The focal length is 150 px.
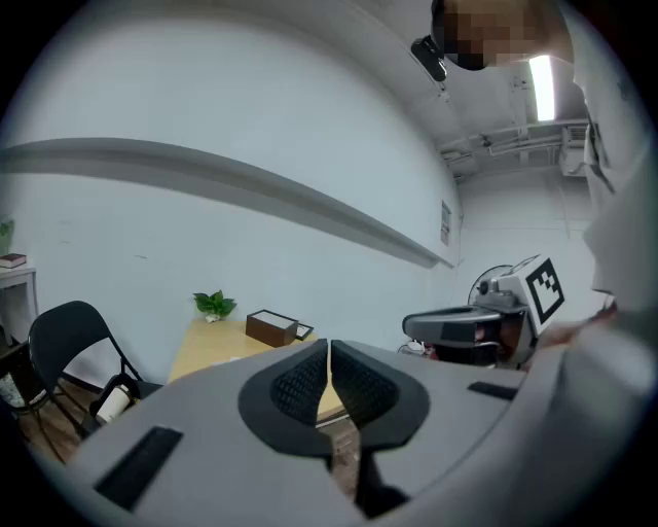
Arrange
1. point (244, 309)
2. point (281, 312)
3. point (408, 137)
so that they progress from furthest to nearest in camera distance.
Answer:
point (408, 137) > point (281, 312) > point (244, 309)

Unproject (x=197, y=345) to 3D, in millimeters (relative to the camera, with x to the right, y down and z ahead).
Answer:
(-499, 314, 442)

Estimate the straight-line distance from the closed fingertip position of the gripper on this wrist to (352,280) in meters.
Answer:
1.066

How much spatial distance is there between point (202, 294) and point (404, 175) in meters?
1.780

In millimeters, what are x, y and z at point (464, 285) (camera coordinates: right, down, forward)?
(2264, 386, 2112)

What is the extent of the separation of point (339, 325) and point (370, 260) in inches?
22.61

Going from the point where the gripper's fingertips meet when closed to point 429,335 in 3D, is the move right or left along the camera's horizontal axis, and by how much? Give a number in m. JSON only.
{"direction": "right", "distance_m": 0.095}

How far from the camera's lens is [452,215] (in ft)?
6.899

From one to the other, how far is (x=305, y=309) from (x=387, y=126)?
1.749 metres

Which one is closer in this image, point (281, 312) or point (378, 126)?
point (281, 312)

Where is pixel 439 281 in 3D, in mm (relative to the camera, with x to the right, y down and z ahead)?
(1745, 298, 2150)

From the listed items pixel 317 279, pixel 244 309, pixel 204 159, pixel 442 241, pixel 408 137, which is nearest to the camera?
pixel 204 159

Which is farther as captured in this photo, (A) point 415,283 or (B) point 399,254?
(A) point 415,283

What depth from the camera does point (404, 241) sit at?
142.3cm

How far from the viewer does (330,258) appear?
1044mm

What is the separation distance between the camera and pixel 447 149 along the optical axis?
1773mm

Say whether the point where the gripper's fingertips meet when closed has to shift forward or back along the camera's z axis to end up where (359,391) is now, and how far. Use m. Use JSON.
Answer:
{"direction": "back", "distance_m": 0.041}

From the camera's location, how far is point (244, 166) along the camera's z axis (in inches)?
23.68

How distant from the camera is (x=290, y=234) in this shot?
884 mm

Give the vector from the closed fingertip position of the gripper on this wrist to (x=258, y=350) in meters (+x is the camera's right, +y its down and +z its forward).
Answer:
(-0.291, 0.299, 0.432)

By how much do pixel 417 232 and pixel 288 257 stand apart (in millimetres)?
1257

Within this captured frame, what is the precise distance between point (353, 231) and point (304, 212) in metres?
0.398

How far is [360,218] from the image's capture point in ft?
3.563

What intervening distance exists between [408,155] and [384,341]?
1956 millimetres

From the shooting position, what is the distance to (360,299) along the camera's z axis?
122.5 cm

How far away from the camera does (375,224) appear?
1.146 meters

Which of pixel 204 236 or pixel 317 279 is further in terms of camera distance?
pixel 317 279
